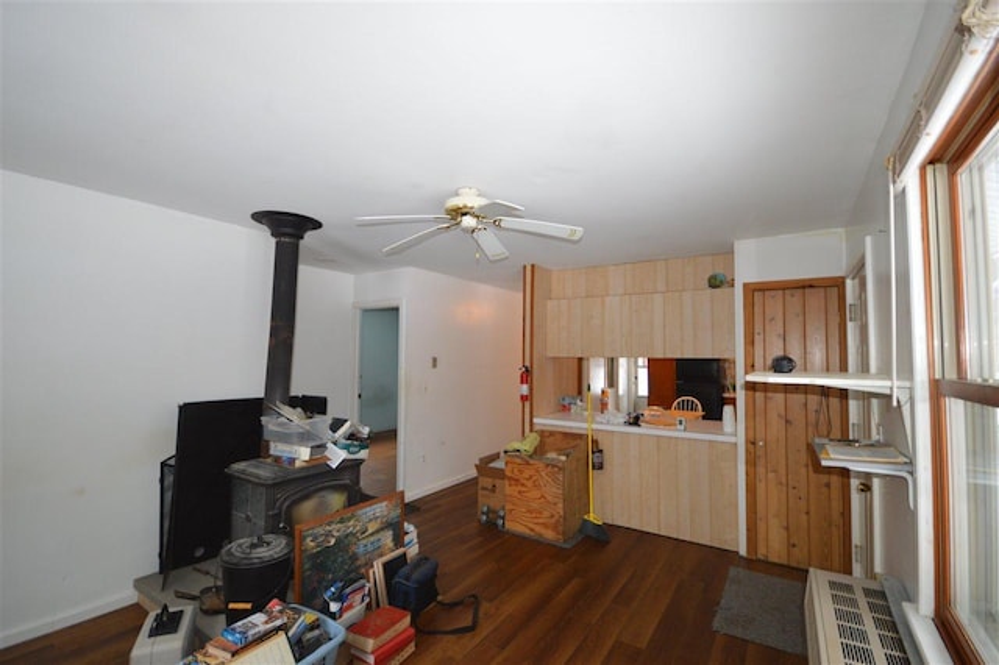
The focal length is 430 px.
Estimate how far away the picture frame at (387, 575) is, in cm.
251.8
